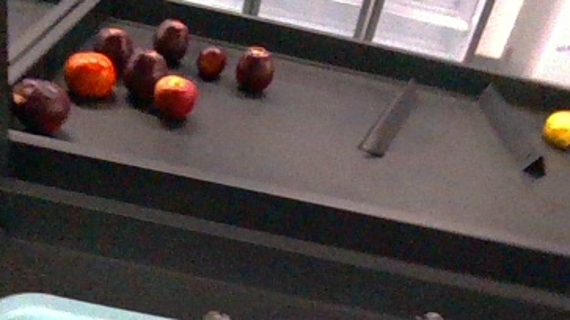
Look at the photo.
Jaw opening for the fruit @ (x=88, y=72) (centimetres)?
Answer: 8.5 cm
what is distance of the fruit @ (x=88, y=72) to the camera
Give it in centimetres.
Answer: 107.1 cm
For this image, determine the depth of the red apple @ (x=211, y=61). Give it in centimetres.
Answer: 126.5 cm
